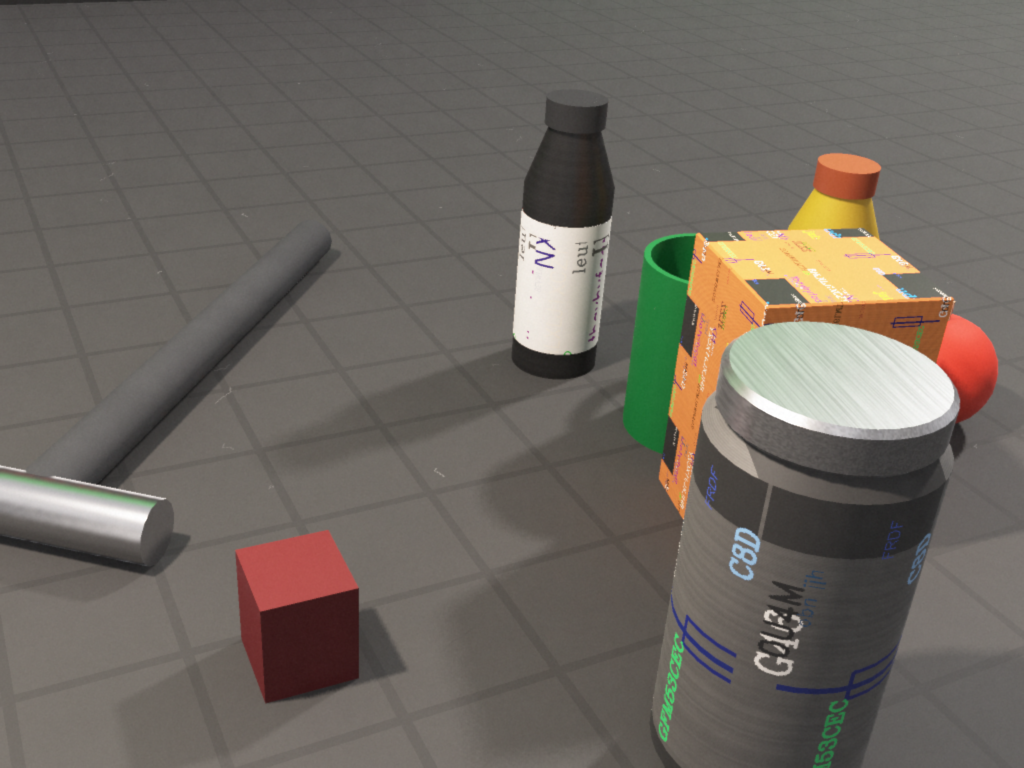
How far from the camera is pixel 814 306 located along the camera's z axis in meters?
0.41

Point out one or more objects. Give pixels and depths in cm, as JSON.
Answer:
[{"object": "jar", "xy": [800, 547], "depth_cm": 30.4}]

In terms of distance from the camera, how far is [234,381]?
0.58m

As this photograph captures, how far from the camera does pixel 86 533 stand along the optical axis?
439mm

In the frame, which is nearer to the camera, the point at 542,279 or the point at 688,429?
the point at 688,429

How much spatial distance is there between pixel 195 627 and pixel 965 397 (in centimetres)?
37.2

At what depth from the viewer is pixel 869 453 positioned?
0.953ft

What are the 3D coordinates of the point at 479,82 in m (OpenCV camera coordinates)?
(-0.031, -0.292, 1.107)

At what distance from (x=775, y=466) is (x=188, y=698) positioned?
0.22 metres

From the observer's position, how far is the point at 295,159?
879 mm

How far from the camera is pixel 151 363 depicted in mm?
539

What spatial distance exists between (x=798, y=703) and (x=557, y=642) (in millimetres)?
118

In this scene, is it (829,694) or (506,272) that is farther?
(506,272)

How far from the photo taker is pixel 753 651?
1.068 feet

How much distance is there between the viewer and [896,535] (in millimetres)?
303

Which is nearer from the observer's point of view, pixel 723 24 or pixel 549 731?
pixel 549 731

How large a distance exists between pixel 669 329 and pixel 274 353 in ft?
0.71

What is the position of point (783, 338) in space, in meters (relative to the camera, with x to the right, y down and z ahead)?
(0.079, -0.013, 0.331)
